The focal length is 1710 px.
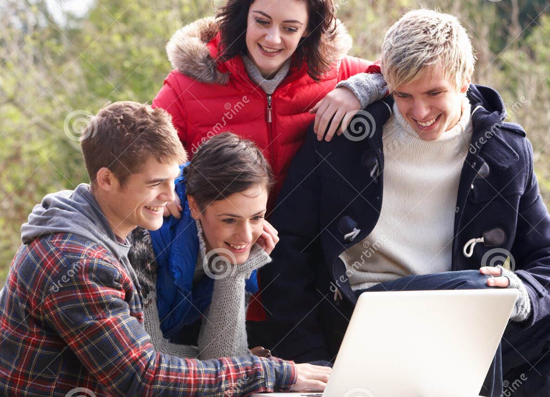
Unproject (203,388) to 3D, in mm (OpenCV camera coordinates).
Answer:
(-200, 530, 4773)

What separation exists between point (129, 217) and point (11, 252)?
12197 mm

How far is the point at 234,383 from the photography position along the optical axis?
4874 millimetres

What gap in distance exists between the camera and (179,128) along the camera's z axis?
7.02 meters

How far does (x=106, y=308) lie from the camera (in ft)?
15.2

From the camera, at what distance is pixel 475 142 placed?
6.70 metres

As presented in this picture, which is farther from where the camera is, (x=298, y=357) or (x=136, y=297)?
(x=298, y=357)

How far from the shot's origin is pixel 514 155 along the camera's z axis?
6.71m

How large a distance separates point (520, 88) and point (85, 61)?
4.77 meters

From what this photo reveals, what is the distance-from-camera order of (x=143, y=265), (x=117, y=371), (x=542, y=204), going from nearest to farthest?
(x=117, y=371)
(x=143, y=265)
(x=542, y=204)

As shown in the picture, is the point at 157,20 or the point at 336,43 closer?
the point at 336,43

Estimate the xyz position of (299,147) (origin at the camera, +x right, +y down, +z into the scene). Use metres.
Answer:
(0.10, -0.21, 7.12)

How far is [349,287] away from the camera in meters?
6.54

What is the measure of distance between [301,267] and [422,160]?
0.64 meters

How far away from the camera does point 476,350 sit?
4.86 metres

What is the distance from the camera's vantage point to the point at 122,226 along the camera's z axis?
5129 millimetres

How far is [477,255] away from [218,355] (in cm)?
124

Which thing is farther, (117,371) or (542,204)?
(542,204)

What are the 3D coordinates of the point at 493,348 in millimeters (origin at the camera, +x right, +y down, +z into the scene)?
(631, 433, 4942)

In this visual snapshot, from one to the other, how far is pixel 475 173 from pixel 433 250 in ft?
1.18

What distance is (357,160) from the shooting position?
6.71m

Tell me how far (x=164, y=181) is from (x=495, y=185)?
192 cm

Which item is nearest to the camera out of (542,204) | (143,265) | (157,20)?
(143,265)
